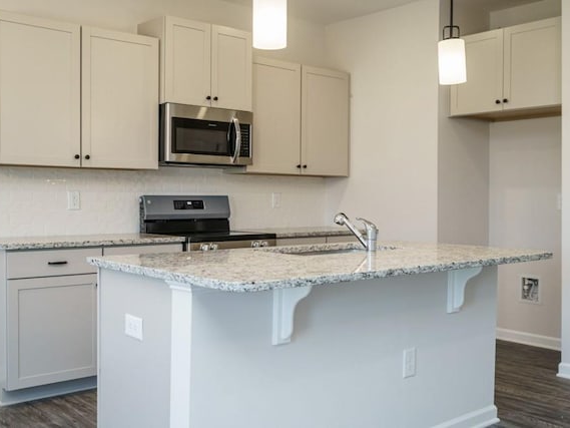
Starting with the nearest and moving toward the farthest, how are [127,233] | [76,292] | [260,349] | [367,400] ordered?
[260,349] < [367,400] < [76,292] < [127,233]

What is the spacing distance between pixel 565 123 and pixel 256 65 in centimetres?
215

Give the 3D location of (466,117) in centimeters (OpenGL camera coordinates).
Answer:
(138, 73, -498)

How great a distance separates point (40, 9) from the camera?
13.0 feet

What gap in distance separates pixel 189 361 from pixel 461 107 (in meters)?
3.39

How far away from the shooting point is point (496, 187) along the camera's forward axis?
5.22 metres

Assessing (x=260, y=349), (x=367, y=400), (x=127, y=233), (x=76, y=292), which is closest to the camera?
(x=260, y=349)

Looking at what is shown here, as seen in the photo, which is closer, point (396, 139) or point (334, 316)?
point (334, 316)

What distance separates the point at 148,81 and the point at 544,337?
3428mm

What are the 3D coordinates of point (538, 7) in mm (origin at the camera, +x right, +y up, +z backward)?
(1889, 1538, -4883)

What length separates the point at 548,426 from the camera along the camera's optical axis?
10.6 feet

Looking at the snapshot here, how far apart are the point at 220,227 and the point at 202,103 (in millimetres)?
944

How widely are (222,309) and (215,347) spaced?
0.13 meters

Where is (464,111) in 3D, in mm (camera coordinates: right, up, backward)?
(1313, 748, -4788)

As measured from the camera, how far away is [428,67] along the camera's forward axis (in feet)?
15.9

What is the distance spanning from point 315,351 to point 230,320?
1.51 feet

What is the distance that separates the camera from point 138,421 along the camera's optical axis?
7.79 feet

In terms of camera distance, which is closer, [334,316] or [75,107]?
[334,316]

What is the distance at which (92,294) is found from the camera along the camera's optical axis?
367 cm

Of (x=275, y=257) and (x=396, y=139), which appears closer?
(x=275, y=257)

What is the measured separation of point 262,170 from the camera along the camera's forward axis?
4861mm

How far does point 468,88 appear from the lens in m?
4.75

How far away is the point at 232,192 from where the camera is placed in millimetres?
5025
